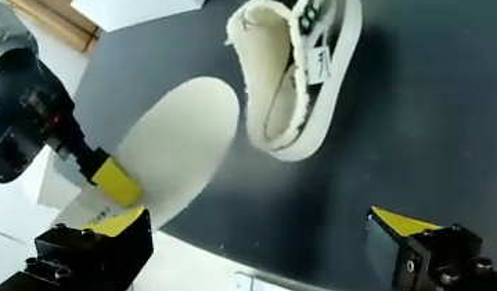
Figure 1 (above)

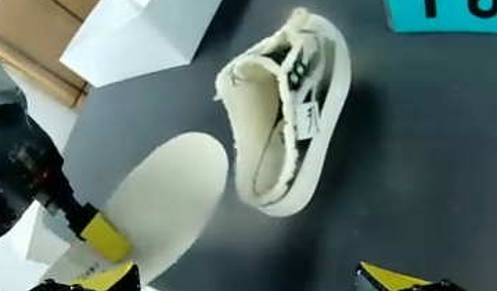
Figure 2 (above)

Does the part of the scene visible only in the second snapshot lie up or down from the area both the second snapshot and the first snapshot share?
Up.

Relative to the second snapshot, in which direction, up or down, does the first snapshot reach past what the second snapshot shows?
Down.

